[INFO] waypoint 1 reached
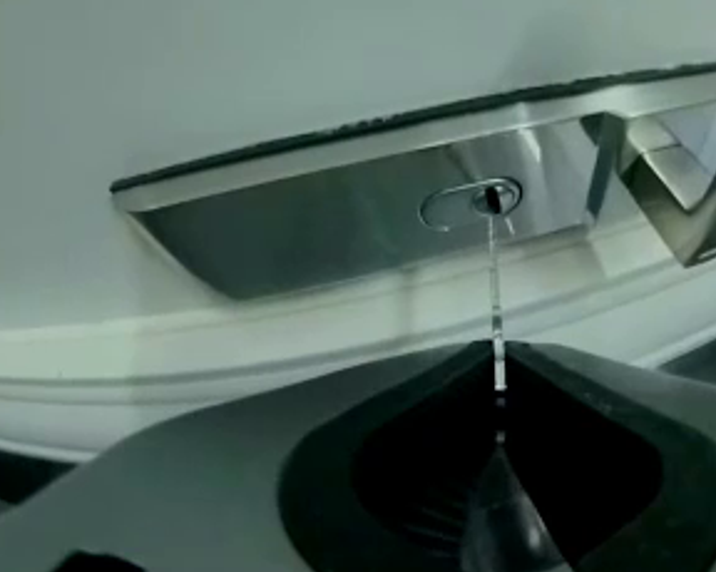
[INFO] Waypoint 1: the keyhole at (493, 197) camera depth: 12.4 centimeters.
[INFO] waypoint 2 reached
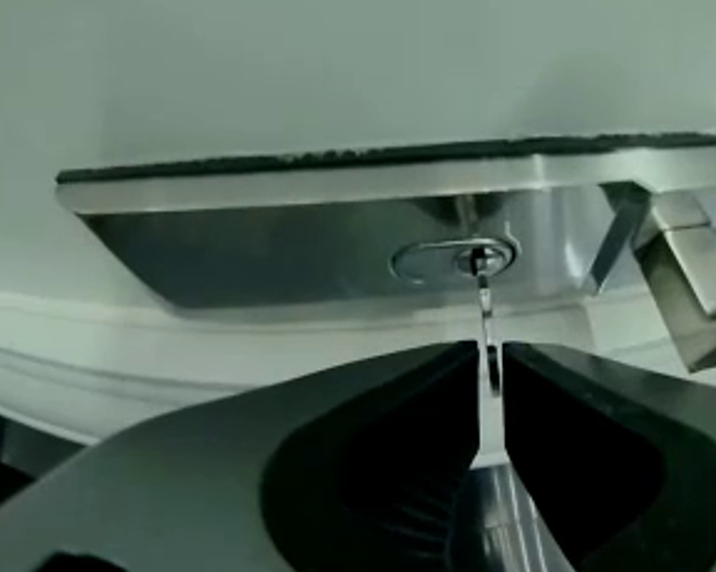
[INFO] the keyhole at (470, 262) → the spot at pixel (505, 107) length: 5.0 centimeters.
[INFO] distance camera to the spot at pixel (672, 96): 6.4 centimeters.
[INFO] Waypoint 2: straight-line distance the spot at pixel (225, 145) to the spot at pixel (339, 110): 3.3 centimeters.
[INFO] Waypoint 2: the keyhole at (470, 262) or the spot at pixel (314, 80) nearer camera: The spot at pixel (314, 80).
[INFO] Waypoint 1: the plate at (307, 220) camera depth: 13.4 centimeters.
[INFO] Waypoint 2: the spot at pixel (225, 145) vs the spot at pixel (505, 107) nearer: The spot at pixel (505, 107).
